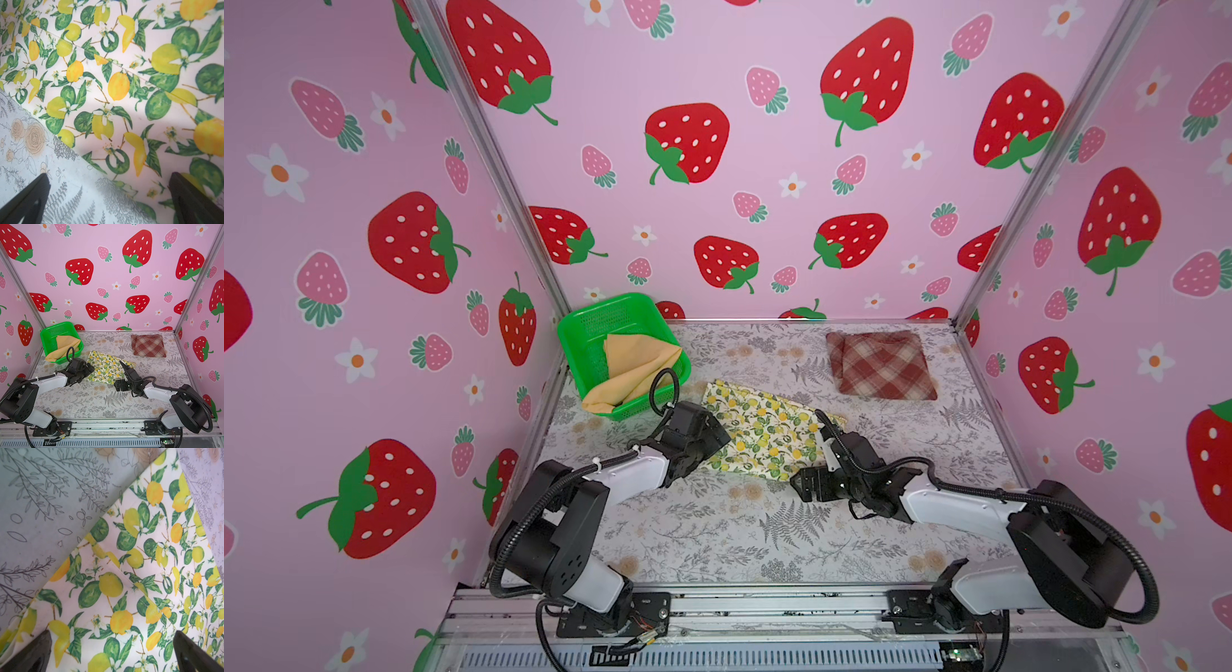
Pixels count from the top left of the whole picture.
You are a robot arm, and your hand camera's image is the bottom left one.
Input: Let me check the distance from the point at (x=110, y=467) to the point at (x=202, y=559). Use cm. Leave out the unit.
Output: 18.6
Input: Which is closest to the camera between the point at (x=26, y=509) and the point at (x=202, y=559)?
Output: point at (x=26, y=509)
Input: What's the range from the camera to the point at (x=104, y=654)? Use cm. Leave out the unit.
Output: 11.6
